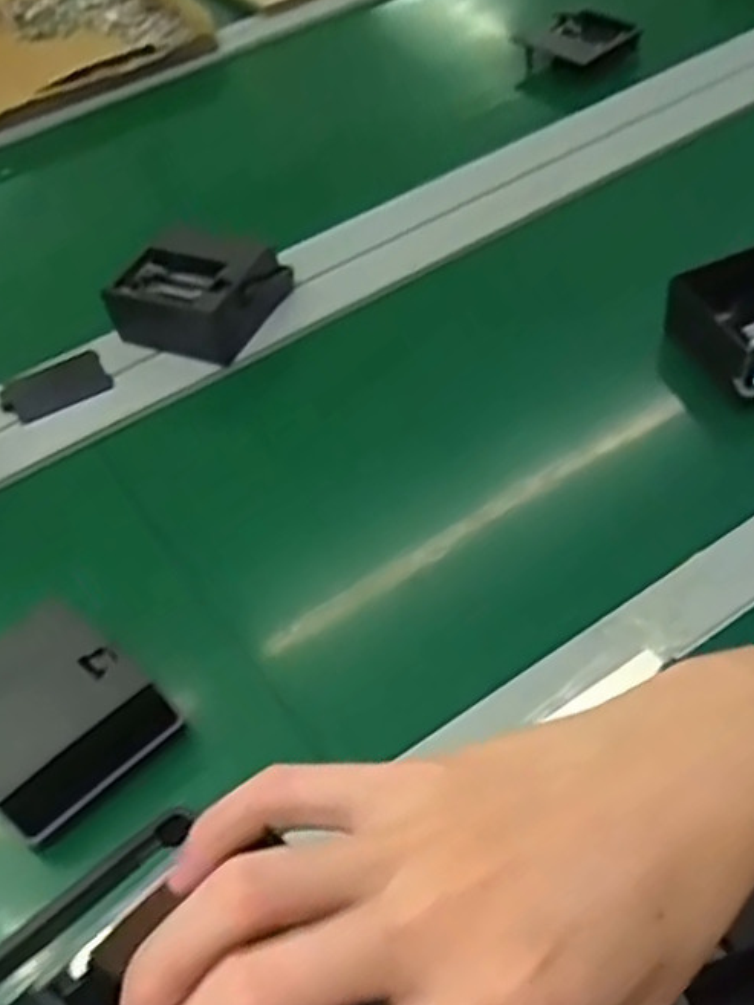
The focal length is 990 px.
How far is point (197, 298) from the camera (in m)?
0.631
